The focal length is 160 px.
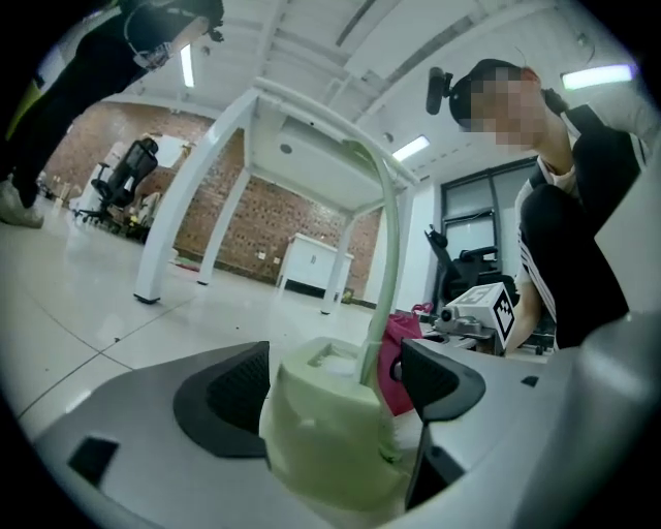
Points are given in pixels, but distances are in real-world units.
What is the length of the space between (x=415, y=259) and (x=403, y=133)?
7.291ft

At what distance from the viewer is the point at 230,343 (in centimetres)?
27.1

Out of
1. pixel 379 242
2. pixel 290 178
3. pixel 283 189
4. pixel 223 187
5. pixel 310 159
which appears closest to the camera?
pixel 310 159

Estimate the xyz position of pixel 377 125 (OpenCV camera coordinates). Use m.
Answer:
(0.696, -2.380, 2.103)

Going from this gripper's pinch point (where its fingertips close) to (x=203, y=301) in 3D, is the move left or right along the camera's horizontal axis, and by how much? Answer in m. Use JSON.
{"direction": "left", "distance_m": 0.480}

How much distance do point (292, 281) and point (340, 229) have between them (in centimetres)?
145.1

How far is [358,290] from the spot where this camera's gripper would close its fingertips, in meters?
3.201

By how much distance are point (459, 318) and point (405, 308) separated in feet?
8.053

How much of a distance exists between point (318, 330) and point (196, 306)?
0.429 meters

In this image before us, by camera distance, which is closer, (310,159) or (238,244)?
(310,159)

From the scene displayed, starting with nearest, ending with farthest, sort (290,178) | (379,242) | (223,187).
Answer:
(290,178), (223,187), (379,242)

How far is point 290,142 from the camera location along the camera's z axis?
0.478m

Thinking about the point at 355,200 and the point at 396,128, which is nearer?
the point at 355,200

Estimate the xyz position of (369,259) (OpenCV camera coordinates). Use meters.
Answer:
(0.724, -0.106, 3.425)

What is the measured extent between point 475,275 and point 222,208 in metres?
3.095

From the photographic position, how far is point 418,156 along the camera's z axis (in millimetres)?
2465

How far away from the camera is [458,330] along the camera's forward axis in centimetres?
16.8

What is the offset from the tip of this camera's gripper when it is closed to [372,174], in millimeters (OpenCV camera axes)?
(145, -443, 499)

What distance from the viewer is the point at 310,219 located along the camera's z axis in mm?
2763

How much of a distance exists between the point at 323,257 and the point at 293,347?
6.593 feet

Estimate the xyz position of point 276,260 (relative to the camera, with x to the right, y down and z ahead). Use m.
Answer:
(-0.979, -0.061, 2.438)

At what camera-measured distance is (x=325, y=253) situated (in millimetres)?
2356

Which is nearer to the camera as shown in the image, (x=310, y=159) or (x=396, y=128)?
(x=310, y=159)

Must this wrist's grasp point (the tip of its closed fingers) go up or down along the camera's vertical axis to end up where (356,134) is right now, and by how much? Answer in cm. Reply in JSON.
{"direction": "up", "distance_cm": 55.5}

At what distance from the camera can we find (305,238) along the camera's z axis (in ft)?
7.148

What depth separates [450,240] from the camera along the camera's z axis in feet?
7.682

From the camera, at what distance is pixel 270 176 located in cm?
83.8
